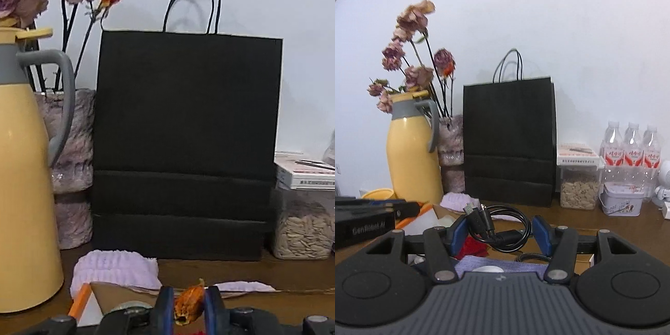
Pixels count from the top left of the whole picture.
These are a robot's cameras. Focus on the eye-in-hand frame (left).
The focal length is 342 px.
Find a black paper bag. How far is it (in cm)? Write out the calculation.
Position in the image: (188, 140)
Edge pixels: (94, 118), (276, 128)
Size in the image = √((276 - 94)² + (128 - 118)²) = 182 px
True size ≈ 24.9 cm
Distance from the camera = focal length · true size / size in the image = 342 · 24.9 / 182 = 46.8 cm
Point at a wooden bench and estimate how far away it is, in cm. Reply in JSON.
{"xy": [317, 273], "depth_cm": 47.8}
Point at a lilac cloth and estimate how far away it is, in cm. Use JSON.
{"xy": [115, 271], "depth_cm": 35.6}
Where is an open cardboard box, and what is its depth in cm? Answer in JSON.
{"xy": [115, 294], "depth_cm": 29.9}
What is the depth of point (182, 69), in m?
0.43
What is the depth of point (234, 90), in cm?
43.2
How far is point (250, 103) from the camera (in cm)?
43.5
